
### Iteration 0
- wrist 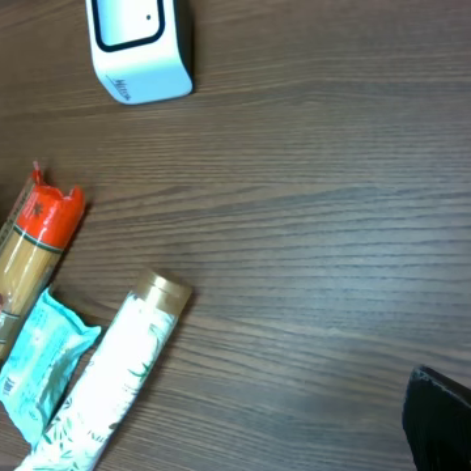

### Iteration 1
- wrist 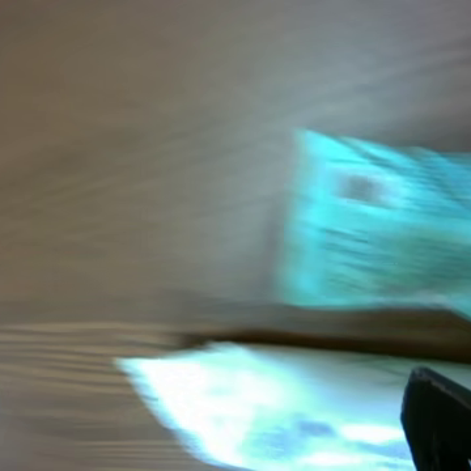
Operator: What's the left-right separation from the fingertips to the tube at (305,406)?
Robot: 6 centimetres right.
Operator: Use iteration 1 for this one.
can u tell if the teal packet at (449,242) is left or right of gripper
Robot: Right.
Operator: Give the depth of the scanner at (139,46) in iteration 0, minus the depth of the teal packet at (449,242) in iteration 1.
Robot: 18 centimetres.
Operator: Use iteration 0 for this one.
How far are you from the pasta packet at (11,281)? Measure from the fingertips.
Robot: 34 centimetres.
